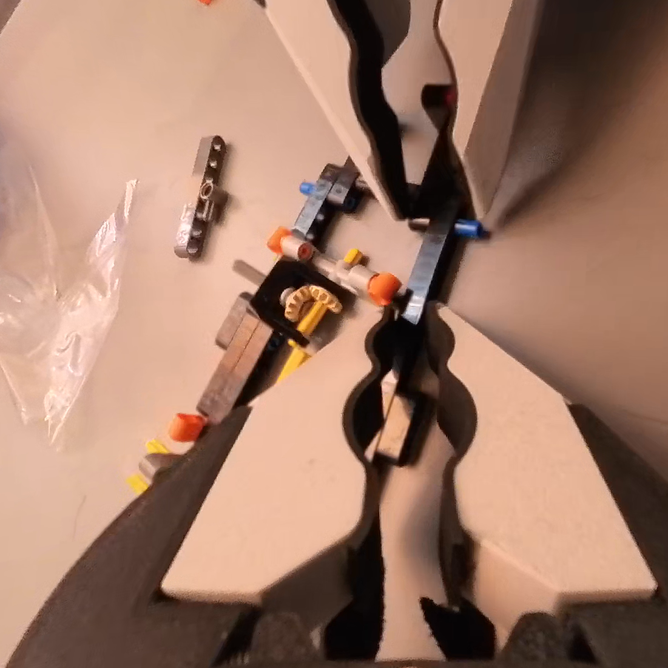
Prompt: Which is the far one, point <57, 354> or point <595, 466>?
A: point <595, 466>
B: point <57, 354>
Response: B

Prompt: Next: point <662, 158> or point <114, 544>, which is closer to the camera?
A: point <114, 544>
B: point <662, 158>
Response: A

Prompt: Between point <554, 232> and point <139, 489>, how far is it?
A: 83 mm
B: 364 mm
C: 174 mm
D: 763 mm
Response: C

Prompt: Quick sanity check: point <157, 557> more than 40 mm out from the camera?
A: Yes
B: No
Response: A

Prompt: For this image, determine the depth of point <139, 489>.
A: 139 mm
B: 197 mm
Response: B

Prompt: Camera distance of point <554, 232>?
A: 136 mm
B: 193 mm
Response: A

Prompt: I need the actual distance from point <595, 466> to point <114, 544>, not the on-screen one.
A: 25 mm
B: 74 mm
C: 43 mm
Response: B

